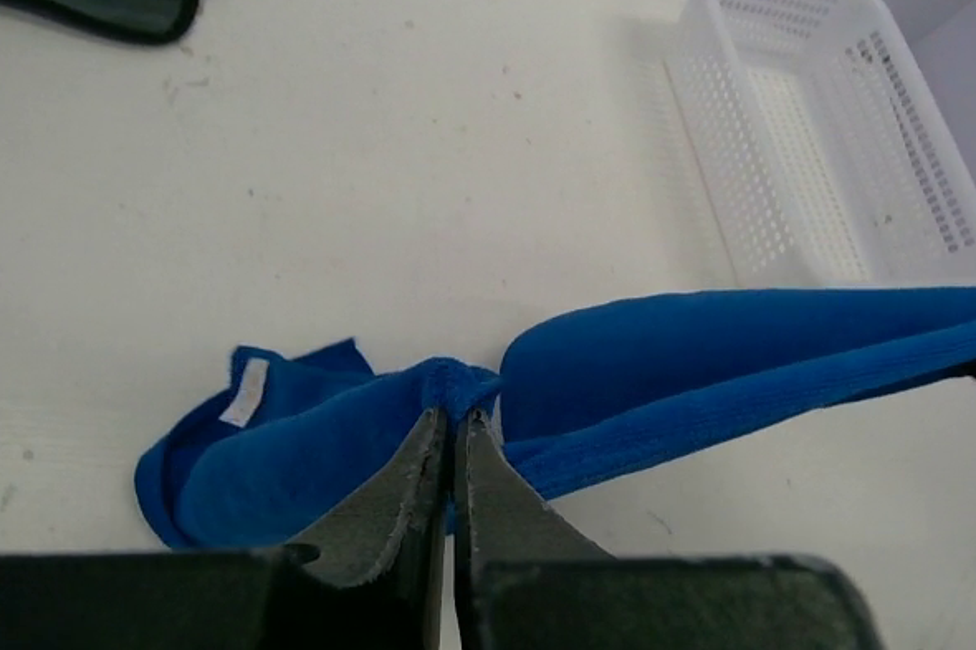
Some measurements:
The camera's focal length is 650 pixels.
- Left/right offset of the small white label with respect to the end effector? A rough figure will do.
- 14 cm left
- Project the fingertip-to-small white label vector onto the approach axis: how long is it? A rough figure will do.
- 13 cm
